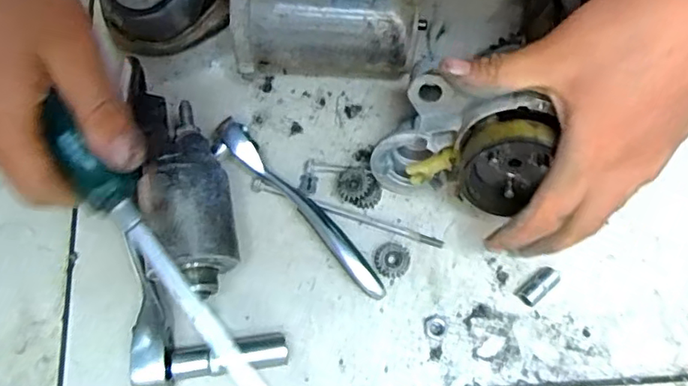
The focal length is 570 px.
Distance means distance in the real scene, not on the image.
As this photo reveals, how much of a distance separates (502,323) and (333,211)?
0.12 m

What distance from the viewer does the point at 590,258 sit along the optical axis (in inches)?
14.08

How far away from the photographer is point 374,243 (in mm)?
359

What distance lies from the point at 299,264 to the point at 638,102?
0.21m

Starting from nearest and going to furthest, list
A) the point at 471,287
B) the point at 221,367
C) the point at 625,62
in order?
the point at 625,62, the point at 221,367, the point at 471,287

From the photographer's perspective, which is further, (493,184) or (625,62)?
(493,184)

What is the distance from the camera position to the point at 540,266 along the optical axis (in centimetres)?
35.2

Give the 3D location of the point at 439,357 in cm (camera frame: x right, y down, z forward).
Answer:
(5.7, 9.9, 33.6)

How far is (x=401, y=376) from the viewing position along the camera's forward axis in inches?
13.11

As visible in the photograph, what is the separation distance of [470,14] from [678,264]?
0.721 feet

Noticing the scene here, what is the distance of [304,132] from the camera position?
38.6cm

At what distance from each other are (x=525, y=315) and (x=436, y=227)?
77 mm

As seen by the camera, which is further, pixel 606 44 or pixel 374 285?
pixel 374 285

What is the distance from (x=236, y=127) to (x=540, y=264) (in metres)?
0.21

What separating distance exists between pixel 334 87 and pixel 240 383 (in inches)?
8.04

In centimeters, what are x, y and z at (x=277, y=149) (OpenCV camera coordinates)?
(-4.5, -2.9, 38.3)

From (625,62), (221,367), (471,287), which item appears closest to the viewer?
(625,62)

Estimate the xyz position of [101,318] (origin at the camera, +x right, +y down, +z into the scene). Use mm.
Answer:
(-146, 76, 341)

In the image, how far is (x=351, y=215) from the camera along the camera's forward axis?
364 mm

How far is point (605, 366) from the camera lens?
337mm

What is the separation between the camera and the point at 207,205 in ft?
1.04

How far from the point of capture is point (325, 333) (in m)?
0.34

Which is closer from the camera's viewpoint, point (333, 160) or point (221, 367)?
point (221, 367)
